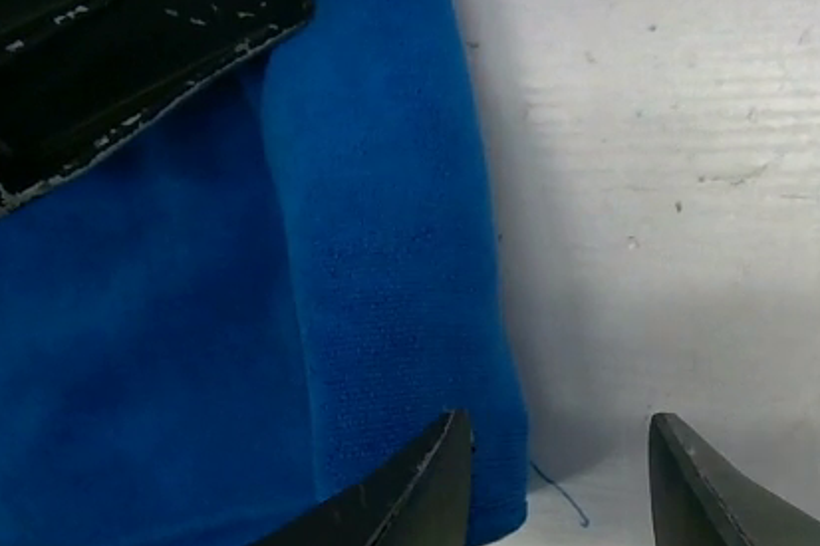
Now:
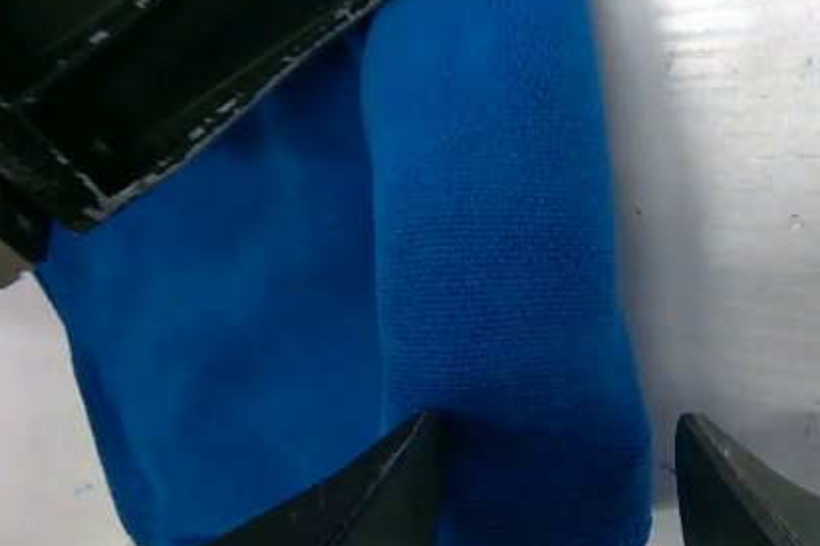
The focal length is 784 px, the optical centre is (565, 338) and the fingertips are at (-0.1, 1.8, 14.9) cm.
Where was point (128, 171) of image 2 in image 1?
[32, 172]
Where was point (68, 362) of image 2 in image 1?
out of view
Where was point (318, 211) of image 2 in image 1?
[199, 229]
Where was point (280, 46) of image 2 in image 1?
[184, 71]
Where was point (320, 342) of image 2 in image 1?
[194, 356]
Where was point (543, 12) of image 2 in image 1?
[433, 52]
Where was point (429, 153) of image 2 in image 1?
[343, 156]
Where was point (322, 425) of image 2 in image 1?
[192, 439]
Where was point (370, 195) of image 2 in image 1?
[273, 205]
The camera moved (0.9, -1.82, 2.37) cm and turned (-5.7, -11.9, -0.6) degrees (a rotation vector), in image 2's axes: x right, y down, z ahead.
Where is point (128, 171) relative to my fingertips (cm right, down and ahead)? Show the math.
Same point in image 1: (32, 172)
Lens distortion: small
Corrected for the turn = (32, 172) rotated by (5.7, 11.9, 0.6) degrees = (236, 107)
Shift in x = 236 - 128 = 108 px
Pixels from centre = 236 - 565 = -329 px
Depth = (focal length · move right - pixels from centre · move ahead) / shift = (784 · 0.9 - (-329) · 2.37) / 108 = (705.6 - (-779.73)) / 108 = 1485.33 / 108 = 13.8 cm
Right of the camera = (x - centre x) · depth / focal length = (128 - 565) · 13.8 / 784 = -7.7 cm
Down from the camera = (y - centre y) · depth / focal length = (171 - 338) · 13.8 / 784 = -2.9 cm
Offset = (right, down, depth) - fingertips = (-7.7, -2.9, 13.8) - (-0.1, 1.8, 14.9) = (-7.6, -4.7, -1.1) cm
Between the fingers? no
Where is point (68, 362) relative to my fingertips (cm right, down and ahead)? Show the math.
Same point in image 1: out of view, so can't triangulate
Depth ≈ 29.9 cm
Right of the camera ≈ -19.2 cm
Down from the camera ≈ 0.9 cm
Offset = (right, down, depth) - fingertips = (-19.2, 0.9, 29.9) - (-0.1, 1.8, 14.9) = (-19.1, -0.9, 15.0) cm
Between the fingers? no
